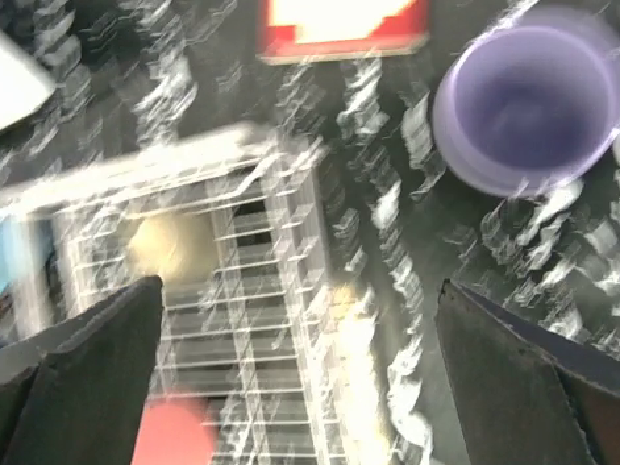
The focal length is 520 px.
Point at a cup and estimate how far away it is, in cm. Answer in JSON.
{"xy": [532, 103], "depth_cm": 37.4}
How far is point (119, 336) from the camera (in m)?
0.115
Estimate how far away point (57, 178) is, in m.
0.580
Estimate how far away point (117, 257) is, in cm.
54.6
